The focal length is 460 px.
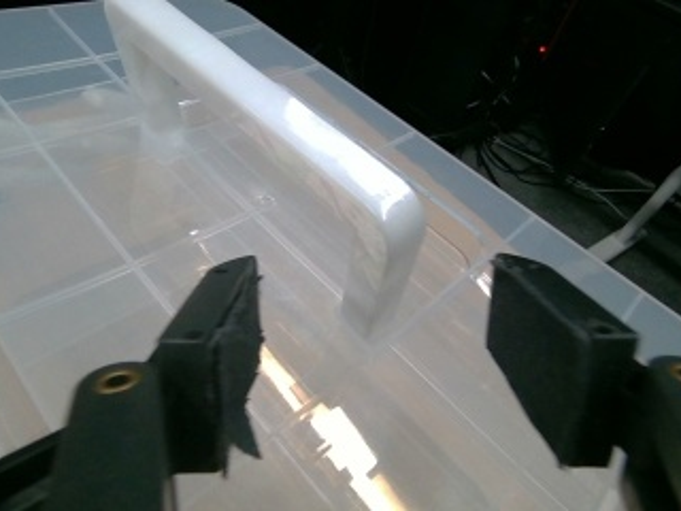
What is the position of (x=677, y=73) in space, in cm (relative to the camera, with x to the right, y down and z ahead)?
(112.9, -61.0, 154.2)

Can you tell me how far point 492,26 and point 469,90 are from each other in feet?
0.677

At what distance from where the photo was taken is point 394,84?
64.71 inches

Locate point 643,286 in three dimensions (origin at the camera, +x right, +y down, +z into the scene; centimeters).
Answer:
(94.9, 9.6, 144.5)

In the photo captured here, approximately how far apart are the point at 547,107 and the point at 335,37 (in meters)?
0.903

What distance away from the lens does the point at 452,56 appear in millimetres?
1467

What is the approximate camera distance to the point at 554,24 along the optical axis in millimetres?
1710

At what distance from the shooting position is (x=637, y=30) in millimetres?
1476

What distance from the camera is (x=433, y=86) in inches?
61.69

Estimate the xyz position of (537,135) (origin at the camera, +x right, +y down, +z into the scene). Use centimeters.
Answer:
(82.0, -50.2, 192.5)

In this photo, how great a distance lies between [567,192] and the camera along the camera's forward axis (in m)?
1.703

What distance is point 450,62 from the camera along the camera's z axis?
1485 millimetres

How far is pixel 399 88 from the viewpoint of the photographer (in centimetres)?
166.5

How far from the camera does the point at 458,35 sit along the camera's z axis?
1.418 m
